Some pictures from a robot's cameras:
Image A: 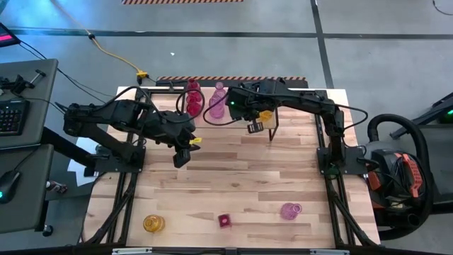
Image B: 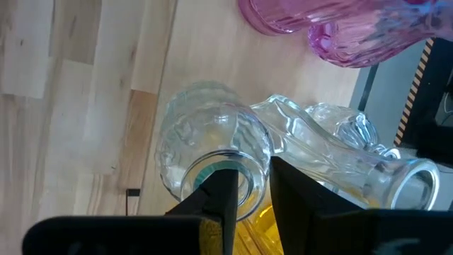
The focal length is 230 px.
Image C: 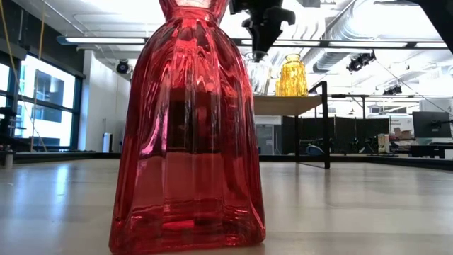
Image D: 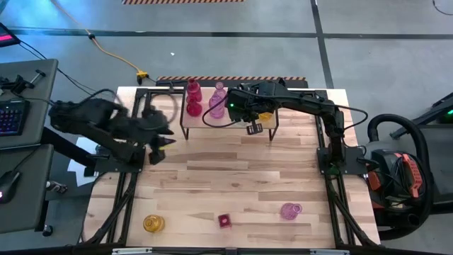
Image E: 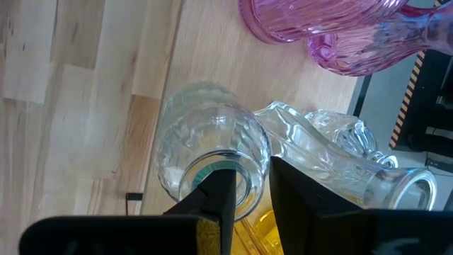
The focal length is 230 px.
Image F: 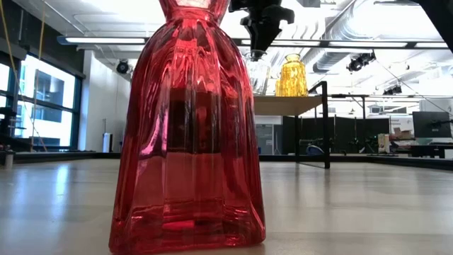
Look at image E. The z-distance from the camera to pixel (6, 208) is 10.5 in.
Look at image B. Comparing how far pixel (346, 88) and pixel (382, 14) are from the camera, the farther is pixel (346, 88).
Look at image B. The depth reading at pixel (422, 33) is 5.3 in.
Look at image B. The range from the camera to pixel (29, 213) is 11.0 in.
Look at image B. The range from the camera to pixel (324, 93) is 9.0 in.
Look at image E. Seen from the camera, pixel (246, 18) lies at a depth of 6.9 in.
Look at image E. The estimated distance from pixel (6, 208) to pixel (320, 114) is 14.4 in.
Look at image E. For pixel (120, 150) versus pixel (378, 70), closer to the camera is pixel (378, 70).
